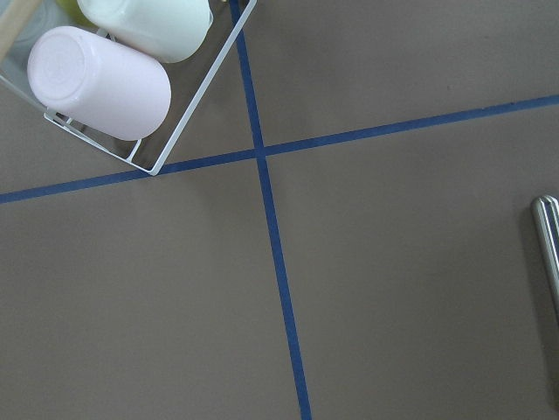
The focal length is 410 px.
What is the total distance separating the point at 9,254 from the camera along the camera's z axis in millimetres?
411

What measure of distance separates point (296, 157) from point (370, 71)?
0.398 ft

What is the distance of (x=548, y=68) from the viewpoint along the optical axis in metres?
0.419

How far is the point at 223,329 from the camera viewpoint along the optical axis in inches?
15.45

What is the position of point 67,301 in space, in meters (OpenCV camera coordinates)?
(-0.210, 0.088, 0.402)

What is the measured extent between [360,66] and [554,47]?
0.204 metres

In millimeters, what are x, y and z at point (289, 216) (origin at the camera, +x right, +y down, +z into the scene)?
(10, 4, 406)

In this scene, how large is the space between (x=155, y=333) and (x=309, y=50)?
33.0 centimetres

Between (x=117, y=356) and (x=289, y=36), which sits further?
(x=289, y=36)

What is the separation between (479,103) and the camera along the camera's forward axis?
0.416 m

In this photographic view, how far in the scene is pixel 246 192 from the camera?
412mm

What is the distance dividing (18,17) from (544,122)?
0.462 meters

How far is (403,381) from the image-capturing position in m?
0.379

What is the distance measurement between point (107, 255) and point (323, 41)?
0.315m

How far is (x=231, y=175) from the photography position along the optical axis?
16.34 inches

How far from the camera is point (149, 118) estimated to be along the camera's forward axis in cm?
32.9

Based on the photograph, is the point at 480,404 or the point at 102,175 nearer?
the point at 480,404

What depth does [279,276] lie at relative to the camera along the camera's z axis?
39.8 cm

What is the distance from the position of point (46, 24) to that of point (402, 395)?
42.3 centimetres

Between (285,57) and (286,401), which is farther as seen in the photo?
(285,57)

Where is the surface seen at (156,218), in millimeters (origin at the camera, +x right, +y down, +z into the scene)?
(-125, 6, 411)
